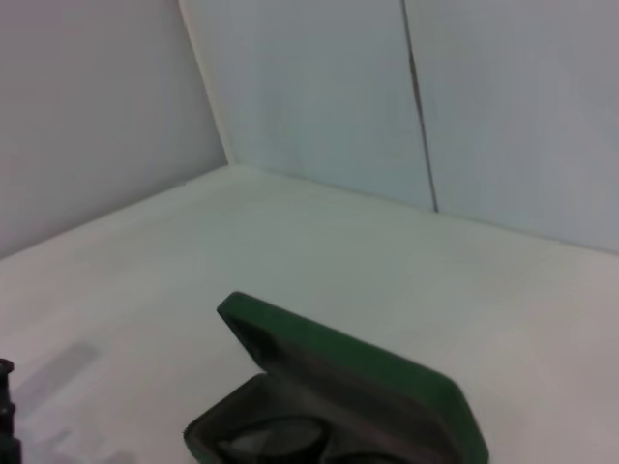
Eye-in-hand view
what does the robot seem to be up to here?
probably opening or closing a case, or handling what's in it

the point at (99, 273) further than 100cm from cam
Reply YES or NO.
NO.

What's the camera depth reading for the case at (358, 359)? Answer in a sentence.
The z-distance from the camera to the case at (358, 359) is 27.9cm.

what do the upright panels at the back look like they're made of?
they look like smooth, light-coloured painted board or some similar sheet material.

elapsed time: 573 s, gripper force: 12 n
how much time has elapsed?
573 s

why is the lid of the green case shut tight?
it isn't shut, the lid of the green case is standing open.

